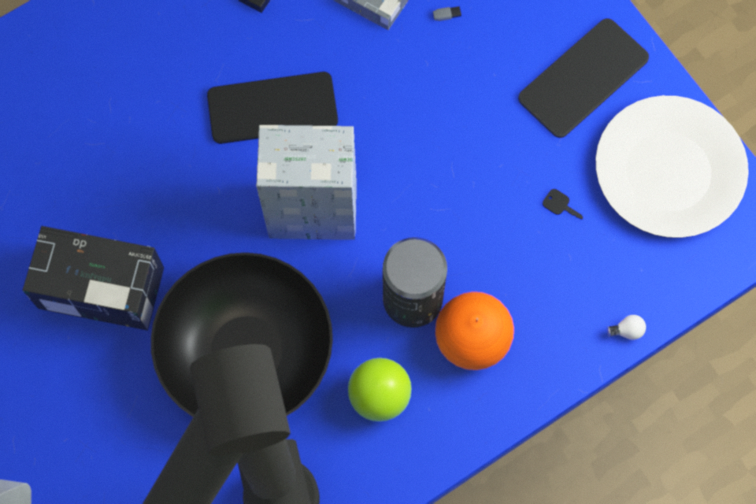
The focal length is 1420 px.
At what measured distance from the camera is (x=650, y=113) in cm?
161.2

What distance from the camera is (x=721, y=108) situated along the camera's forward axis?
7.797 feet

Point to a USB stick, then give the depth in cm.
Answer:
(446, 13), 165.7 cm

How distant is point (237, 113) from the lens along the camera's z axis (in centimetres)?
162.2

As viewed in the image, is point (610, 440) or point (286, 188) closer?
point (286, 188)

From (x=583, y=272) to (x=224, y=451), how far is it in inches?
25.97

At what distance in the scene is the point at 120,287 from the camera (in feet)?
4.890

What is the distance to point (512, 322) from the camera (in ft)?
4.930

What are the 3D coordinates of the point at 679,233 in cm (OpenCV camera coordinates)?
(33.0, -2.0, 156.0)

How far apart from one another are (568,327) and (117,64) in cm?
59.9

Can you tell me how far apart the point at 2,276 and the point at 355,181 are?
15.89 inches

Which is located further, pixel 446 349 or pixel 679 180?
pixel 679 180

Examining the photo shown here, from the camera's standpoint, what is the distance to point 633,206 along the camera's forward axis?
158.1cm

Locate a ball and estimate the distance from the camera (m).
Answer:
[379, 389], 1.463 m

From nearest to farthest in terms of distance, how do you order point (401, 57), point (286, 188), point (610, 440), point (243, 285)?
point (286, 188) < point (243, 285) < point (401, 57) < point (610, 440)

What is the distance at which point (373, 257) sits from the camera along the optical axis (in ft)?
5.172

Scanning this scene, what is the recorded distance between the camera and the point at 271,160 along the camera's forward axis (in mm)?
1432

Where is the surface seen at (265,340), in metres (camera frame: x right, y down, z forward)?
(-0.122, 0.096, 1.544)

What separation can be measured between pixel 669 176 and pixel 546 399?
29.4 cm
